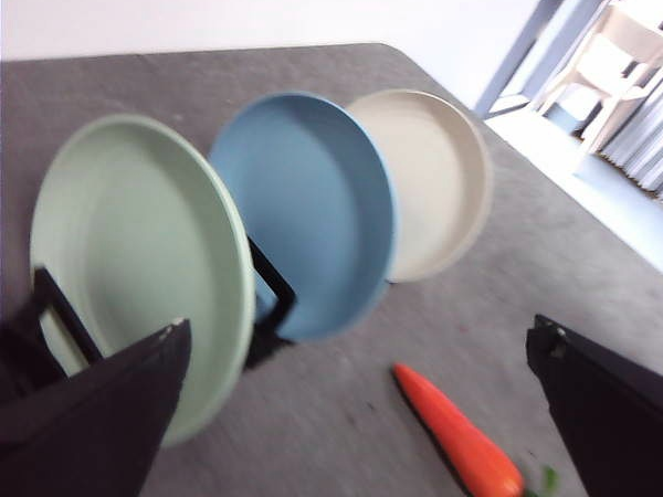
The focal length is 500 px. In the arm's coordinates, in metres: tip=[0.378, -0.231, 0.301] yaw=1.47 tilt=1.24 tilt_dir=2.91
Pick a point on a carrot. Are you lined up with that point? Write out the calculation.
Carrot: pixel (487, 472)
Going straight down, the gripper lands: below the picture
Offset right in the picture ≈ 0.206 m
Offset up in the picture ≈ 0.101 m
Picture right, in the arm's axes = (cos(yaw), sin(yaw)) = (cos(1.47), sin(1.47)) = (0.101, 0.995)
Picture up, in the arm's axes = (-sin(yaw), cos(yaw)) = (-0.995, 0.101)
Move = offset right · picture right + offset up · picture up = 0.206 · (0.101, 0.995) + 0.101 · (-0.995, 0.101) = (-0.080, 0.215) m
Goal = tip + move = (0.378, -0.231) + (-0.080, 0.215) = (0.298, -0.016) m
Distance to move = √((-0.080)² + 0.215²) = 0.229 m
Lined up (within 0.02 m)? 0.229 ≥ 0.02, so no
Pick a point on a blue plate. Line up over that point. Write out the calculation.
Blue plate: pixel (303, 171)
Going straight down, the gripper lands: below the picture
Offset right in the picture ≈ 0.002 m
Offset up in the picture ≈ 0.297 m
Picture right, in the arm's axes = (cos(yaw), sin(yaw)) = (cos(1.47), sin(1.47)) = (0.101, 0.995)
Picture up, in the arm's axes = (-sin(yaw), cos(yaw)) = (-0.995, 0.101)
Move = offset right · picture right + offset up · picture up = 0.002 · (0.101, 0.995) + 0.297 · (-0.995, 0.101) = (-0.295, 0.032) m
Goal = tip + move = (0.378, -0.231) + (-0.295, 0.032) = (0.083, -0.199) m
Distance to move = √((-0.295)² + 0.032²) = 0.297 m
Already lined up (within 0.02 m)? 0.297 ≥ 0.02, so no
